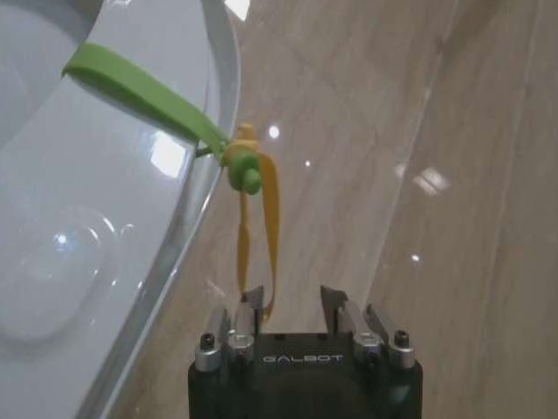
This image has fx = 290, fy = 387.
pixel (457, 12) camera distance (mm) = 812
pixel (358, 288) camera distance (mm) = 580
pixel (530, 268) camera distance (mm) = 313
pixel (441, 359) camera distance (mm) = 363
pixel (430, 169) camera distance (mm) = 586
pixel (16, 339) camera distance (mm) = 107
